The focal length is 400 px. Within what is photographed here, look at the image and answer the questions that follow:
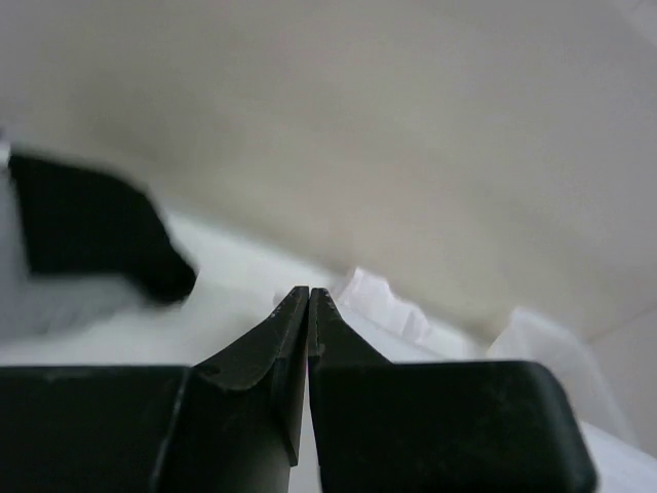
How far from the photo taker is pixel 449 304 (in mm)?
831

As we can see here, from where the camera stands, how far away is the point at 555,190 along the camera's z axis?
1.991 feet

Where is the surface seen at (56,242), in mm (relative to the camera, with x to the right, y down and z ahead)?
(-268, -10, 402)

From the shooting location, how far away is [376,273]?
2.528 ft

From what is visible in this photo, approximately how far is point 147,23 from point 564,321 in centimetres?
92.6

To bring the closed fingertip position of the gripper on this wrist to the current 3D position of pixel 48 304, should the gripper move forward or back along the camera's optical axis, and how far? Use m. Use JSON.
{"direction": "forward", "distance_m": 0.261}

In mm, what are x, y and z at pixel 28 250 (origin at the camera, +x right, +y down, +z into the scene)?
(-292, -2, 394)

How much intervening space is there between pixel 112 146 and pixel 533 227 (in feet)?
2.23

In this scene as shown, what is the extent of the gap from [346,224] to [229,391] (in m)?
0.65

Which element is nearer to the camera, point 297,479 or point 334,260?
point 297,479

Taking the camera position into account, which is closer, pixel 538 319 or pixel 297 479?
pixel 297 479

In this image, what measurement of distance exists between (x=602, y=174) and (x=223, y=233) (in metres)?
0.58

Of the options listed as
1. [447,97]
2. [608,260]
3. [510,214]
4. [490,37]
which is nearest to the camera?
[490,37]

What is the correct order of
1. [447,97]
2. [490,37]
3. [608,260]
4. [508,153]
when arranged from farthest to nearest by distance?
[608,260] → [508,153] → [447,97] → [490,37]

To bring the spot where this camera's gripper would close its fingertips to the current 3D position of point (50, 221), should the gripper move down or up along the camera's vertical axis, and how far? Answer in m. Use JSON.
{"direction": "up", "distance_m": 0.048}

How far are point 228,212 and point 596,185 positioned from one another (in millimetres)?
579

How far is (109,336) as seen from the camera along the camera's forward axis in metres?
0.46

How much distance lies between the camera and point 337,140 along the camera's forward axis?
0.57 meters

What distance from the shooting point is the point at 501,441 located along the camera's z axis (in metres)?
0.03

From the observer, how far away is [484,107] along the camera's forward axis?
51.8 cm

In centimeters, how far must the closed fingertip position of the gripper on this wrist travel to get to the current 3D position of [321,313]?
3.7

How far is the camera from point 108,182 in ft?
1.56

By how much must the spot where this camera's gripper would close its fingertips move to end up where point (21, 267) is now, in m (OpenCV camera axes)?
(-0.299, -0.001, 0.251)

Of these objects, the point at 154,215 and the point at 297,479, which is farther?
the point at 154,215

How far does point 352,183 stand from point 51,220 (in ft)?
1.30

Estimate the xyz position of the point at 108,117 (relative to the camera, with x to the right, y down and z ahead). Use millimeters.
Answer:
(-300, -190, 560)

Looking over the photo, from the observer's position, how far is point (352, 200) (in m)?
0.64
